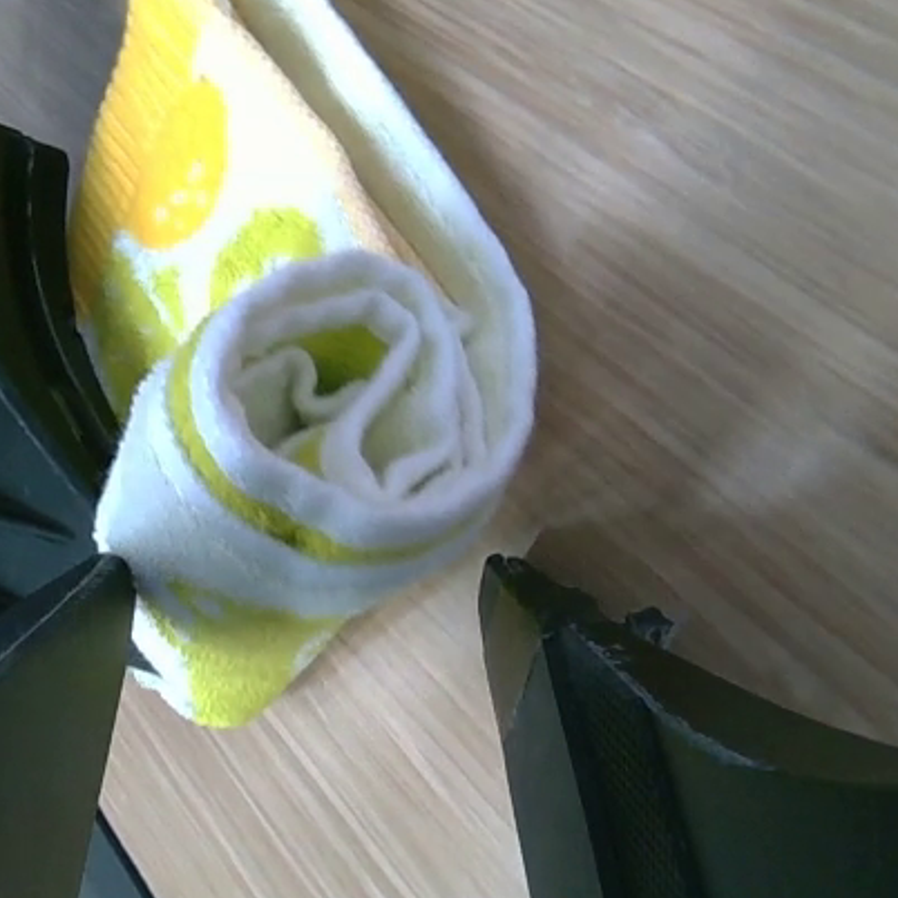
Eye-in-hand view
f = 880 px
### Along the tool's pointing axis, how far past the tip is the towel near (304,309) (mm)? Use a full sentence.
To be level with the towel near (304,309), the gripper must still advance 16 millimetres.

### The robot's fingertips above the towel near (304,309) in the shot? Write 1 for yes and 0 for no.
0.

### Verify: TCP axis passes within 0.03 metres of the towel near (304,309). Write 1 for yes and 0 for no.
0

